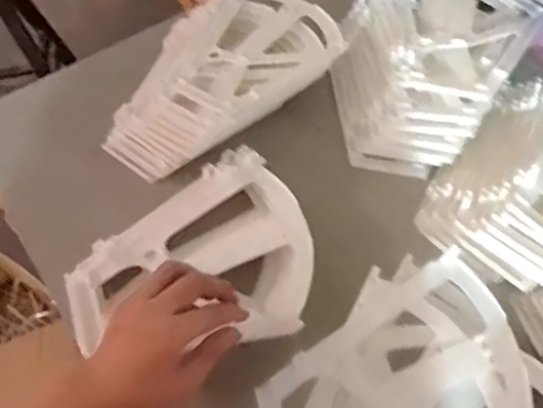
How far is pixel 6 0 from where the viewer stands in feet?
5.339

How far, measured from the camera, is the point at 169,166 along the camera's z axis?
0.710m

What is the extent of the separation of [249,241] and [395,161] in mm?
216

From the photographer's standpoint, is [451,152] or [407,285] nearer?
[407,285]

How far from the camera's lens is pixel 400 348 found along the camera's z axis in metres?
0.541

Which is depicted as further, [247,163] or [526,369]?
[247,163]

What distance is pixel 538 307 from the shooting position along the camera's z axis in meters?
0.574

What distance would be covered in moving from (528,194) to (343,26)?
38.1 cm

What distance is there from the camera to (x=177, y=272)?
0.485m

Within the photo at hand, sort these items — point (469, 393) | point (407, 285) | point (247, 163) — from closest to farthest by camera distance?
point (469, 393)
point (407, 285)
point (247, 163)

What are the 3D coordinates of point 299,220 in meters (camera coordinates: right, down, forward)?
(0.030, 0.018, 0.615)

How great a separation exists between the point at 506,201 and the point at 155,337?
0.377m

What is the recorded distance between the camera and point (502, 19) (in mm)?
755

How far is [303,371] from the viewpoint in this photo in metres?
0.529

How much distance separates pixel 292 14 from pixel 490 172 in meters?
0.341

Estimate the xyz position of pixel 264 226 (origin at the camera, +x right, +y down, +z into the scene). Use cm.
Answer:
(-0.7, 2.4, 63.0)

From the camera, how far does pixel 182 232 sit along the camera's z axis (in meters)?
0.628

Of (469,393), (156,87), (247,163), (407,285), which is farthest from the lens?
(156,87)

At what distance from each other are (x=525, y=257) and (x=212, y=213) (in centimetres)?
33.2

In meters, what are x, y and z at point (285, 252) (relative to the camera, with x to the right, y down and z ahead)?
(0.015, 0.052, 0.603)

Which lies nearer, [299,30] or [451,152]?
[451,152]

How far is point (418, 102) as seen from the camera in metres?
0.720

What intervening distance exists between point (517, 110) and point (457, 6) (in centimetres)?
18.9
